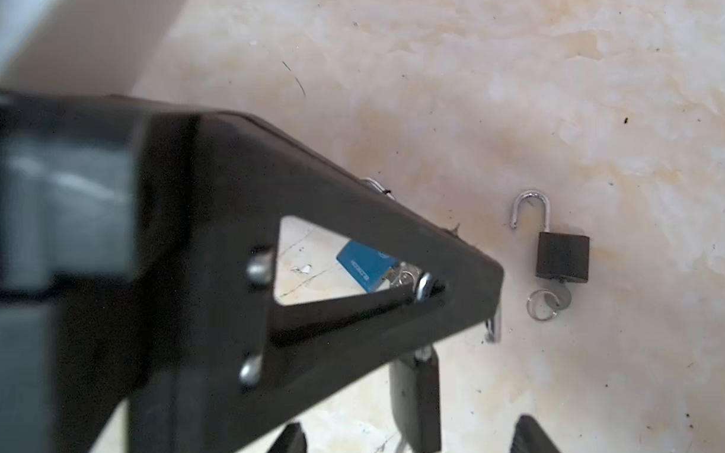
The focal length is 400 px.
From the viewpoint of this photo, the surface at (233, 279) is 0.078 m away.
Of the surface at (548, 331) and the surface at (610, 69), the camera is farther from the surface at (610, 69).
Straight-line distance, the surface at (430, 176) to the surface at (233, 279): 0.241 m.
The direct distance between the surface at (548, 331) and the surface at (610, 69) works out to 0.202 m.
Measured in 3D, the distance from the surface at (570, 225) to the surface at (70, 38) is 0.274 m.
Comparing how far the surface at (70, 38) and the surface at (430, 176) are from the camera, the nearer is the surface at (70, 38).
Measured from the camera, the surface at (689, 299) is 0.230 m away.
